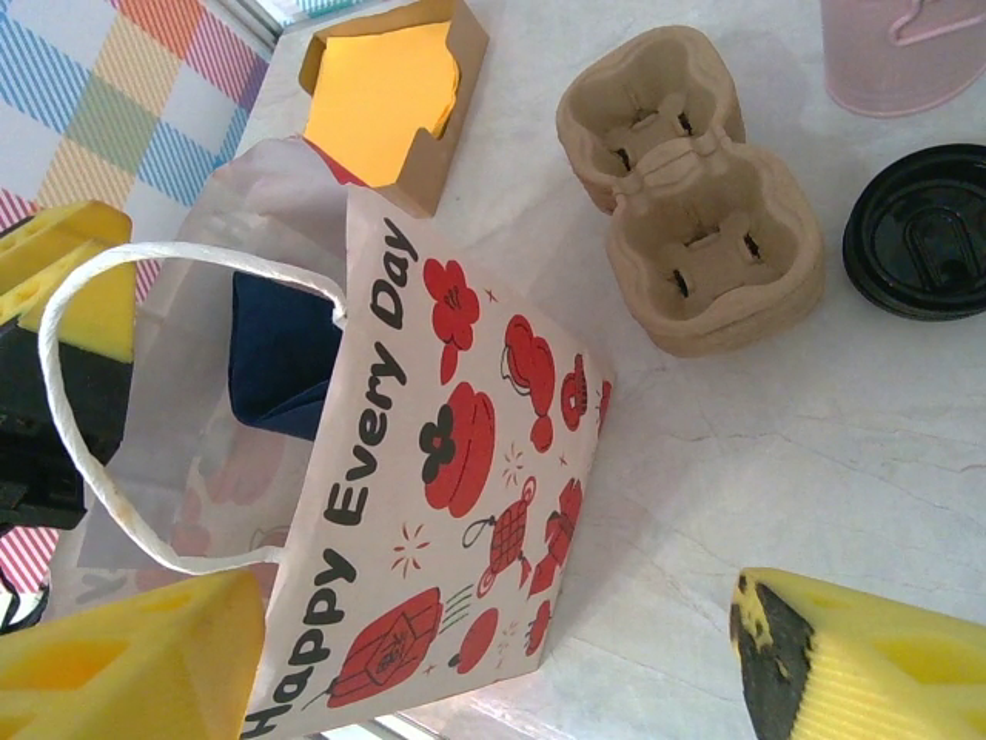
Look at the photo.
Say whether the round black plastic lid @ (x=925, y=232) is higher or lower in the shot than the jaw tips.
Higher.

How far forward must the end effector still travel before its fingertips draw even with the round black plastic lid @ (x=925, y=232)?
About 26.4 cm.

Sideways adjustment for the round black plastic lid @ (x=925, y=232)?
23.9 cm to the right.

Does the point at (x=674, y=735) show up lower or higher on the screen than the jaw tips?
Lower.

